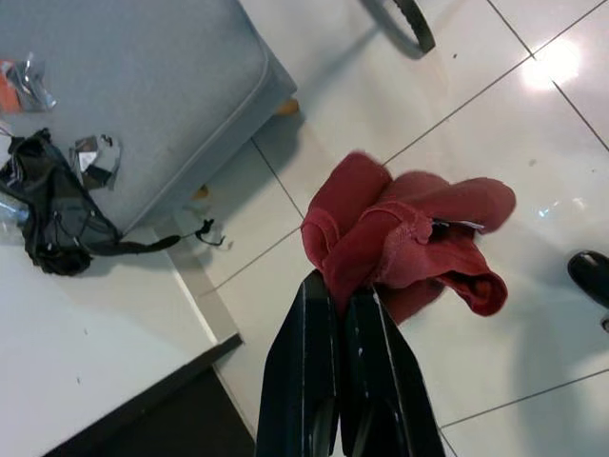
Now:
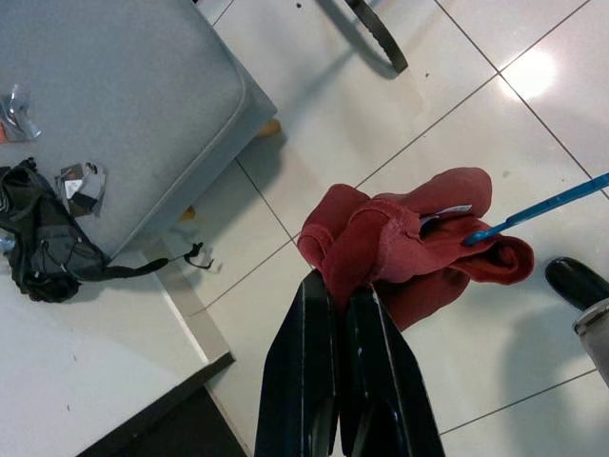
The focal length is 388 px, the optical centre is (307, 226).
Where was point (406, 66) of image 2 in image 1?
[434, 45]
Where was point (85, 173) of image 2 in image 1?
[99, 146]
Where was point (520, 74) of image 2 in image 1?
[554, 57]
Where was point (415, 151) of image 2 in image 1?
[437, 136]
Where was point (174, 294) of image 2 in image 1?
[184, 273]
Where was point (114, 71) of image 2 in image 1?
[132, 41]
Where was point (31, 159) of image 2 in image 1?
[46, 130]
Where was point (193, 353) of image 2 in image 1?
[202, 333]
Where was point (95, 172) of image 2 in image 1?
[110, 145]
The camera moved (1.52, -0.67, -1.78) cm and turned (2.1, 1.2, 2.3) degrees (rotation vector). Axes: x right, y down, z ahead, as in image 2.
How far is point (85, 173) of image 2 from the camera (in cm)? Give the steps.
Match in image 1: (99, 146)
Lens distortion: small
With the camera's turn undone = (99, 146) rotated by (-2.1, -1.2, -2.3) degrees = (87, 168)
Disparity in y = 168 - 173 = -5 px, too small to triangulate
Depth ≈ 72.2 cm
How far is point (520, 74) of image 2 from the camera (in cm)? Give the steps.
Match in image 1: (554, 57)
Lens distortion: small
With the camera's turn undone = (554, 57) rotated by (-2.1, -1.2, -2.3) degrees = (533, 66)
Disparity in x = 533 - 520 = 13 px
Pixels from centre = 533 - 307 = 226 px
Depth = (focal length × move right - pixels from centre × move ahead) / disparity = (388 × 1.52 - 226 × (-1.78)) / 13 = (589.76 - (-402.28)) / 13 = 992.04 / 13 = 76.3 cm
